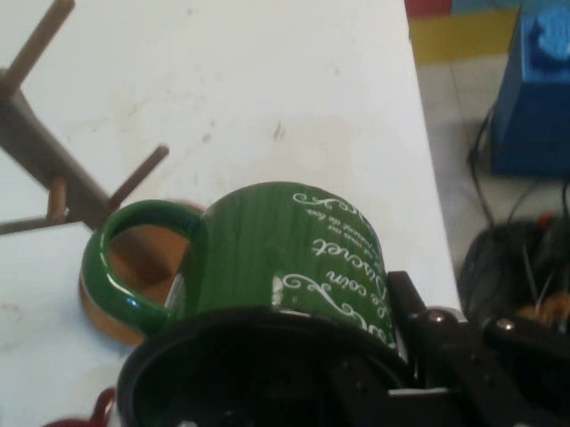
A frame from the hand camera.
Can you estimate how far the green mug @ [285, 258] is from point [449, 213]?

109.8 centimetres.

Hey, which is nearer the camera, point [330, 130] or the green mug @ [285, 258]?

The green mug @ [285, 258].

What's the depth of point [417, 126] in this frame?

56.2 centimetres.

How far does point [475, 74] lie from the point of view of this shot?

132.6 centimetres.

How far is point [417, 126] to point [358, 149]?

6.6 centimetres.

